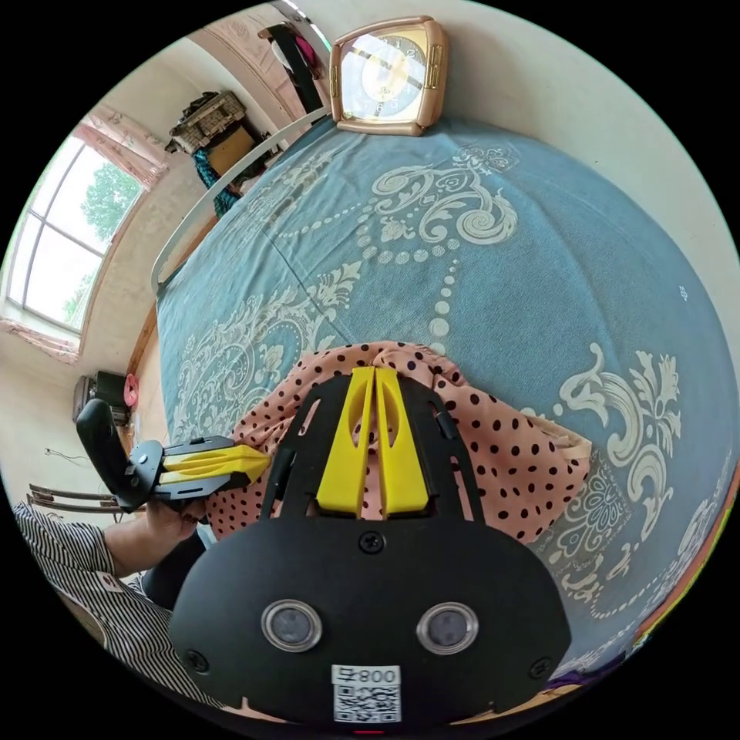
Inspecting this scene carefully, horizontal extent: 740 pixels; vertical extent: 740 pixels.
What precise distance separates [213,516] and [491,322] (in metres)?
0.49

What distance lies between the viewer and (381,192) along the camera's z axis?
0.32m

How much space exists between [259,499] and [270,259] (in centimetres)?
43.8

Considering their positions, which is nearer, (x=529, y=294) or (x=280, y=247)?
(x=529, y=294)

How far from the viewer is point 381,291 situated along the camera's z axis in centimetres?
27.9

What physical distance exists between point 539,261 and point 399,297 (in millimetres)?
198

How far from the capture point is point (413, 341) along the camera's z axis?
0.25 m

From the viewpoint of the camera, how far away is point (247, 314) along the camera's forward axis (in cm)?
36.7

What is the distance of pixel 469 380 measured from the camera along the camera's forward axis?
0.22m

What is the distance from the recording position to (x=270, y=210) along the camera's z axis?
0.44 m

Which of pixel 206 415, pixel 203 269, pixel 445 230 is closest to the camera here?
pixel 445 230

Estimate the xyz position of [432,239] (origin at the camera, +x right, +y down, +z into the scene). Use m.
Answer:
(0.086, -0.197, 0.269)

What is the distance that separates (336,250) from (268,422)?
0.937ft

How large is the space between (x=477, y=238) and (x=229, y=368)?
1.523 feet

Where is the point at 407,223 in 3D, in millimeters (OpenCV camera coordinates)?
(53, -239, 289)

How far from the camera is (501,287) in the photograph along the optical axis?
0.737ft

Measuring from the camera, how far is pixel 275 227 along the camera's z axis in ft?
1.34

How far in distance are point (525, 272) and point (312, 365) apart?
0.29m

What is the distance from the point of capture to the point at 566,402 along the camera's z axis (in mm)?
177

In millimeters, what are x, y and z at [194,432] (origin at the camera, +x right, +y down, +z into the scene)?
(-383, 120, 360)

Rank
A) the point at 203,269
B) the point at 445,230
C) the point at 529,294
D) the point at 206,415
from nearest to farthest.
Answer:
1. the point at 529,294
2. the point at 445,230
3. the point at 206,415
4. the point at 203,269

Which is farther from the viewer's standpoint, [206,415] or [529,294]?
[206,415]
